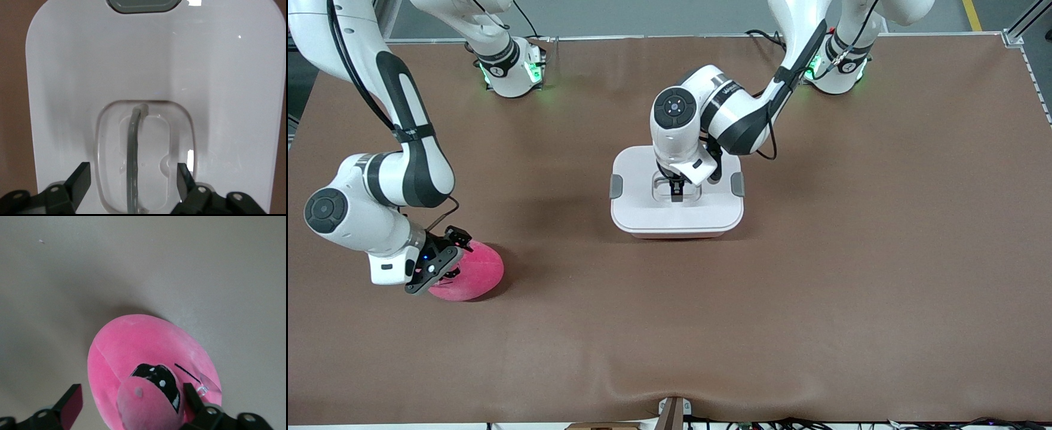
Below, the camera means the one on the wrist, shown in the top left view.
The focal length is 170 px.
Query: Please state the horizontal and vertical adjustment that aligns the gripper's axis with the recessed handle at column 132, row 147.
Result: left: 0.0 centimeters, then up: 2.8 centimeters
